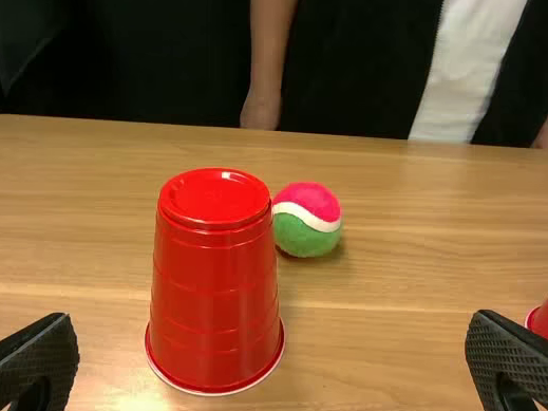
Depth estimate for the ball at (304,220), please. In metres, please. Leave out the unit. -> 0.330
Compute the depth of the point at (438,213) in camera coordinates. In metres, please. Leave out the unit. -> 0.450
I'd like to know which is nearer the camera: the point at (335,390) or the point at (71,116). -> point at (335,390)
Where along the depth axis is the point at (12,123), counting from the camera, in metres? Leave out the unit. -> 0.573
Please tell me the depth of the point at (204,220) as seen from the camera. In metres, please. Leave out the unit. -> 0.207
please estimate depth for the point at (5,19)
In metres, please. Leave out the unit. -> 0.576
